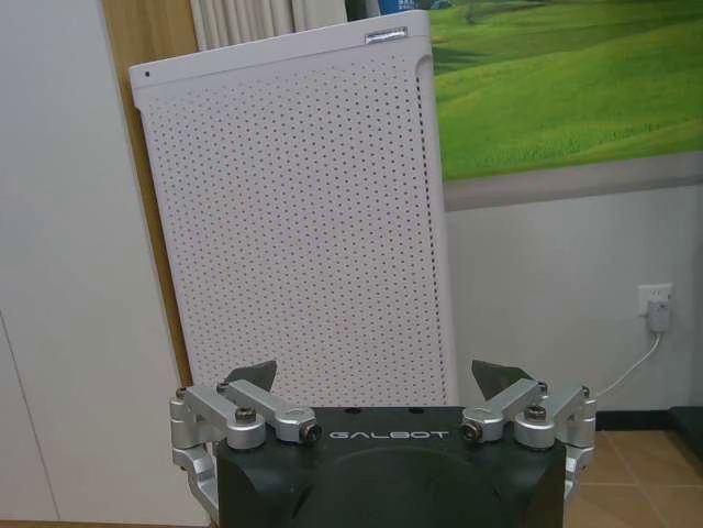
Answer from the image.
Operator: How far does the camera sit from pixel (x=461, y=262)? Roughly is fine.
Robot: Looking through the camera, pixel (x=461, y=262) is about 124 centimetres away.
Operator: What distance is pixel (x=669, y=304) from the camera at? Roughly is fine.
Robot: From the lens, pixel (x=669, y=304) is about 116 centimetres away.
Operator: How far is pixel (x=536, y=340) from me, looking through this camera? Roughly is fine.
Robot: From where the picture was taken, pixel (x=536, y=340) is about 125 centimetres away.
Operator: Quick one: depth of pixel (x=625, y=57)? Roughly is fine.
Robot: Along the camera's viewing axis, pixel (x=625, y=57) is 106 centimetres out.
